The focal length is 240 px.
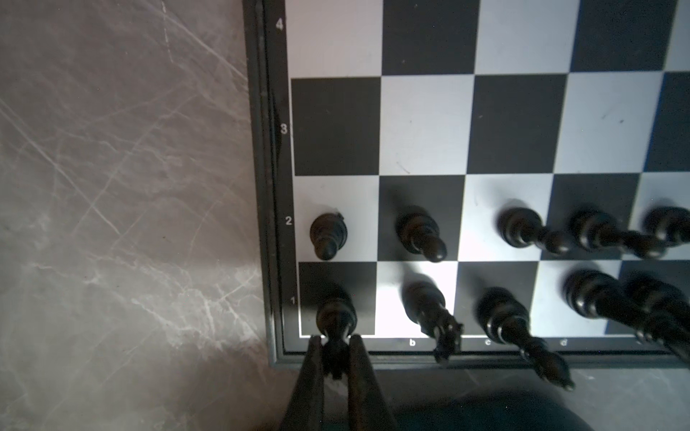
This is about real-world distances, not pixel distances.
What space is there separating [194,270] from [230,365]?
0.189 feet

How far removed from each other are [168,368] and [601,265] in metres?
0.23

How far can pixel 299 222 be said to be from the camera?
0.10 m

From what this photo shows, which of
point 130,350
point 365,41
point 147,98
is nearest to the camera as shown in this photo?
point 365,41

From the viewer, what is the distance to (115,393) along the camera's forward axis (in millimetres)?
148

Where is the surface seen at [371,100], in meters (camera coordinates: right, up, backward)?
(0.014, 0.041, -0.095)

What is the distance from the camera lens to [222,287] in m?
0.13

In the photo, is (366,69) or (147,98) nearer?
(366,69)

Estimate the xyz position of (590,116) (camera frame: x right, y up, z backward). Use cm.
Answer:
(10.0, 3.5, -9.5)

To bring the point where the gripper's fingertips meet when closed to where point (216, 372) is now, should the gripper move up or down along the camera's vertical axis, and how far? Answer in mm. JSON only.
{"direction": "down", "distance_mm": 39}

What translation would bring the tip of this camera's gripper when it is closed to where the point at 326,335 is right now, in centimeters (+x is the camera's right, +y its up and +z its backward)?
(-0.3, 0.5, -0.2)

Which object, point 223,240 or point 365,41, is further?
point 223,240

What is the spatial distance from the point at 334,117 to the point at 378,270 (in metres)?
0.06

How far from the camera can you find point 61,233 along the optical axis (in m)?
0.13

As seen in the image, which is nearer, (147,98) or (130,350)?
(147,98)

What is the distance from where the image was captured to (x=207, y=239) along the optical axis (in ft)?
0.42

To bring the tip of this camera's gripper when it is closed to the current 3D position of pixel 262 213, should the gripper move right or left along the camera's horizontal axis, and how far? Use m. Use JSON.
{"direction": "left", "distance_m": 0.031}

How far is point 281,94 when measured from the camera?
9.5cm

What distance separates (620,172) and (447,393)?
13.5 cm

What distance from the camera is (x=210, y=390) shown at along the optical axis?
147mm

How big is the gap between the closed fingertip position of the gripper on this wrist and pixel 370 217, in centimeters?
5.2

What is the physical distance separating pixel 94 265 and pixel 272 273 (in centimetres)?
10.7

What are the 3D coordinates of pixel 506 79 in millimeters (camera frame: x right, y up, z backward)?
(66, 48, -93)

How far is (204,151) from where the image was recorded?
0.12 meters

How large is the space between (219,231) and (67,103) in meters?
0.09

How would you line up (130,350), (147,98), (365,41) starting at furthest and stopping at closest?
(130,350) > (147,98) > (365,41)

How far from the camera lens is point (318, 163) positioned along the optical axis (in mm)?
100
